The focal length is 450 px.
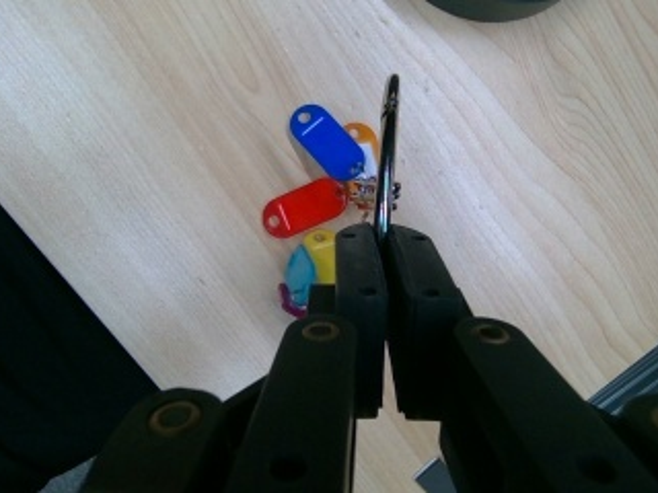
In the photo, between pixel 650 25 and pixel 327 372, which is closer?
pixel 327 372

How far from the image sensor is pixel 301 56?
0.764ft

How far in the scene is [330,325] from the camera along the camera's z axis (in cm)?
7.6

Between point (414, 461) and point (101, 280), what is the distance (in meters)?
0.21

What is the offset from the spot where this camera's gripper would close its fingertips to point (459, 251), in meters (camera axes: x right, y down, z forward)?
(0.065, -0.003, 0.151)

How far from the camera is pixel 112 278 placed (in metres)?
0.23

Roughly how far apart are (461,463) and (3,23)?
10.27 inches

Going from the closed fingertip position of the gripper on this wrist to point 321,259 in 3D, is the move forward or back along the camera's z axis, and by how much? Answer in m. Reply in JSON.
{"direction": "forward", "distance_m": 0.124}

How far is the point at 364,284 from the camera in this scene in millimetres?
84

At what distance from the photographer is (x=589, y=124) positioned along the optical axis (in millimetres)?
265

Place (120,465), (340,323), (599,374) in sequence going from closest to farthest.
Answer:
(120,465)
(340,323)
(599,374)

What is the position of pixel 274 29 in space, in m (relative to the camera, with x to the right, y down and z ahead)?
(-0.028, -0.111, 0.229)

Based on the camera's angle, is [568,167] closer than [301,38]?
No

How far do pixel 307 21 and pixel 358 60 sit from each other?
0.03 meters

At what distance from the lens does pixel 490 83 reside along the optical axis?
251 mm

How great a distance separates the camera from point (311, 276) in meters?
0.24

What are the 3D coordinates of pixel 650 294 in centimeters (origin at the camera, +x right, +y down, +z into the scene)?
(21.6, 3.2, 29.1)

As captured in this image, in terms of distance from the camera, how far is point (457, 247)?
0.862 feet

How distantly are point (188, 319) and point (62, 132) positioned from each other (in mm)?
112

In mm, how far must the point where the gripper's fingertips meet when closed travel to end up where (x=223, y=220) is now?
145

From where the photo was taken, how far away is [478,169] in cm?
25.8

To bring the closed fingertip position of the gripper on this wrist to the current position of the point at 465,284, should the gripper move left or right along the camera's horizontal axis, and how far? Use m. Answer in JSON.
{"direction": "right", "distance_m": 0.070}

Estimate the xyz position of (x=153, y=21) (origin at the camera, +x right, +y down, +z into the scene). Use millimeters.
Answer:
(-86, -110, 220)

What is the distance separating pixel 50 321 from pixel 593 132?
1.126ft

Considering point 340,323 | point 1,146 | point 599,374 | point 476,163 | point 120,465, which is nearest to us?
point 120,465

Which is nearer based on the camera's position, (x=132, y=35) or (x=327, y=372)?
(x=327, y=372)

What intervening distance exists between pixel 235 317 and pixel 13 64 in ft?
0.53
